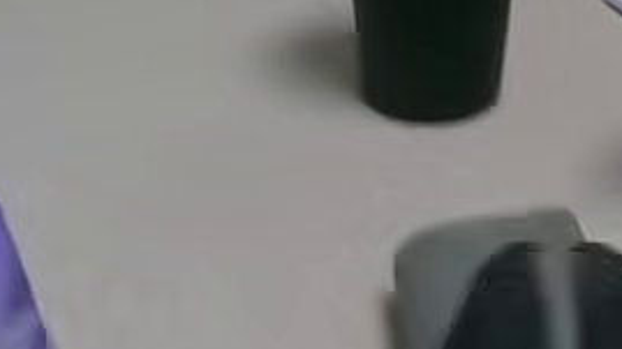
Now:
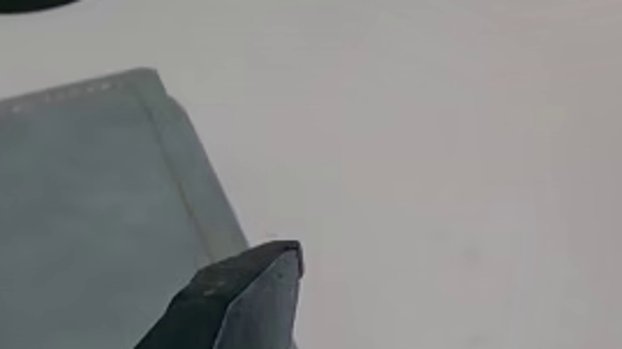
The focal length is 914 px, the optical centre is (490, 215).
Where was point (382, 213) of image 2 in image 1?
out of view
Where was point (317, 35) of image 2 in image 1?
out of view
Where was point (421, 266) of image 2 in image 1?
out of view
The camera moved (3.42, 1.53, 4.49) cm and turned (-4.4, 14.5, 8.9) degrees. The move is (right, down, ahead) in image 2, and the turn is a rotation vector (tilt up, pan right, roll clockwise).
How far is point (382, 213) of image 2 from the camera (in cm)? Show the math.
Same point in image 1: out of view, so can't triangulate
Depth by eye ≈ 23.4 cm
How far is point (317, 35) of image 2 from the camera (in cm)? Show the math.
Same point in image 1: out of view, so can't triangulate
Depth by eye ≈ 30.6 cm
